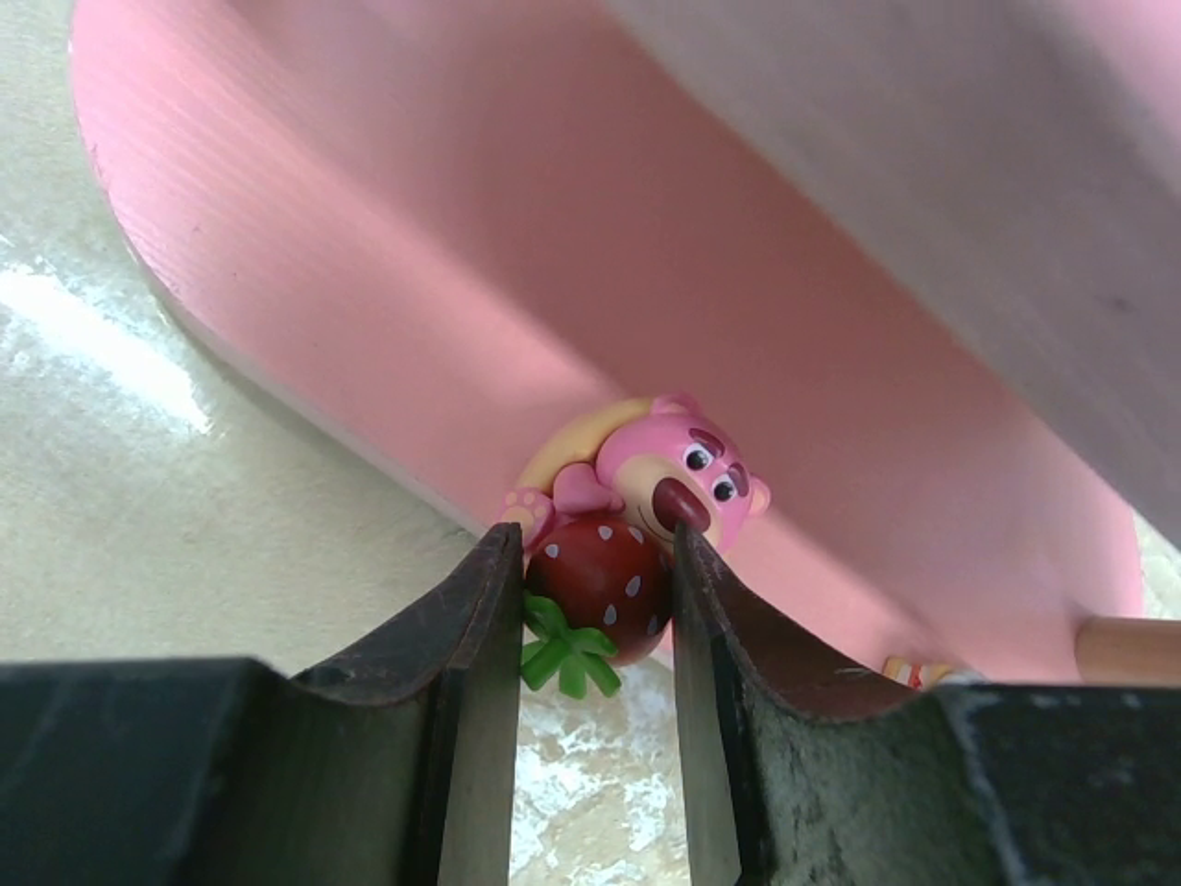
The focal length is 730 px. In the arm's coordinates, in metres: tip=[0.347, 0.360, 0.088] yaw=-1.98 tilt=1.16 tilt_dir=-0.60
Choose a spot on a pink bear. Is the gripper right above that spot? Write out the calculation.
Pink bear: at (667, 469)
Going straight down, the gripper lands at: (598, 541)
Error right in the image ≈ 0.012 m
Error up in the image ≈ 0.015 m
Image right, in the arm's axes = (cos(yaw), sin(yaw)) = (cos(-1.98), sin(-1.98)) = (-0.398, -0.917)
Image up, in the arm's axes = (-sin(yaw), cos(yaw)) = (0.917, -0.398)
Move = error right * image right + error up * image up = 0.012 * (-0.398, -0.917) + 0.015 * (0.917, -0.398) = (0.009, -0.017) m
New position = tip + move = (0.347, 0.360) + (0.009, -0.017) = (0.356, 0.343) m
Distance to move = sqrt(0.009^2 + (-0.017)^2) = 0.019 m
Lined up (within 0.02 m)? 0.019 < 0.02, so yes
